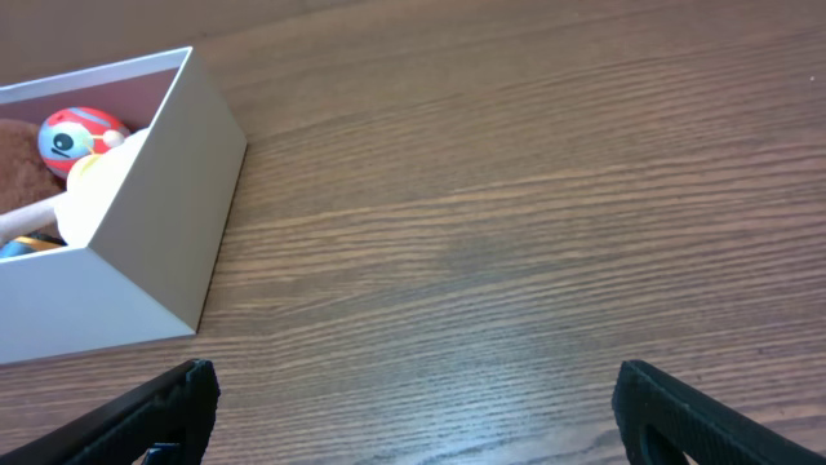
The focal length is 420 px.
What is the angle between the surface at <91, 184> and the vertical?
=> 74°
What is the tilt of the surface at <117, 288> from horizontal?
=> 89°
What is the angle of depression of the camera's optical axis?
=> 50°
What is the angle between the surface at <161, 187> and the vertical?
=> 1°
